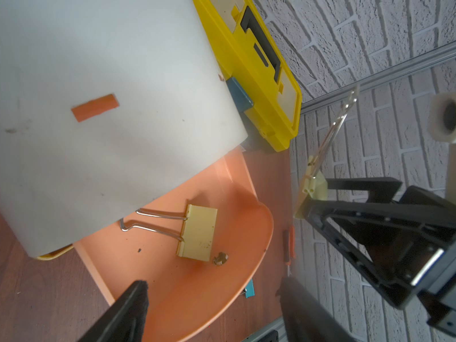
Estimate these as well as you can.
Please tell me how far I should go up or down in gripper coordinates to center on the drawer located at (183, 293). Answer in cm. 8.2 cm down
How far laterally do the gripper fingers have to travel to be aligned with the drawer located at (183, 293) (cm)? 3.0 cm to the left
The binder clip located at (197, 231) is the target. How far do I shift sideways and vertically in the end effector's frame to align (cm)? 2.0 cm to the left; 5.4 cm down
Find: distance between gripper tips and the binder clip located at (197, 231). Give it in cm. ~10.9 cm
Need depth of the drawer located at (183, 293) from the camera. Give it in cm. ~17.5 cm
